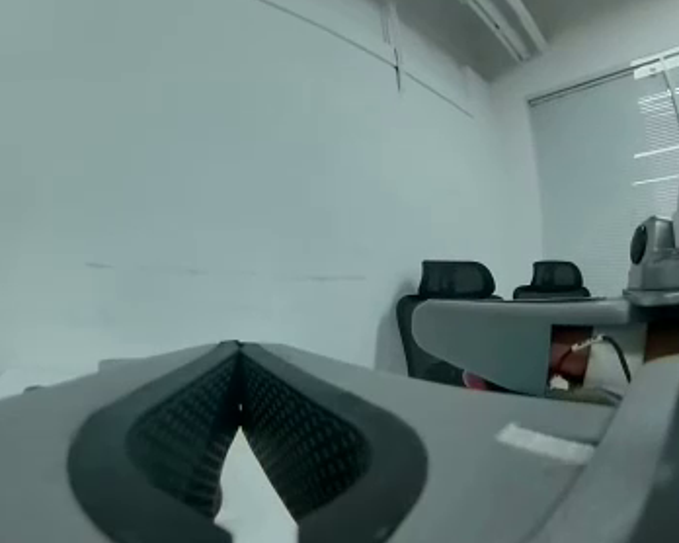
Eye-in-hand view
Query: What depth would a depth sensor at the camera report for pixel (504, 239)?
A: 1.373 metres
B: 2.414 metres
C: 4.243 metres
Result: B
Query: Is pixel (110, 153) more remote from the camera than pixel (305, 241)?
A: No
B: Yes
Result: A
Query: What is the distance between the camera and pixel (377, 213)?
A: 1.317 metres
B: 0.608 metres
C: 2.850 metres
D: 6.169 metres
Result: A
